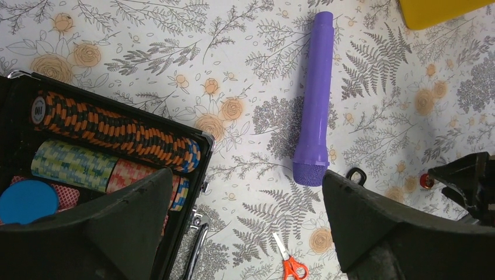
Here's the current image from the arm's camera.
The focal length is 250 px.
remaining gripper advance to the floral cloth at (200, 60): 0.20 metres
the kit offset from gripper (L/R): 0.17 metres left
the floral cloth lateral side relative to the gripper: left
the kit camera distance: 0.26 metres
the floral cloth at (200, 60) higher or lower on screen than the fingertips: higher
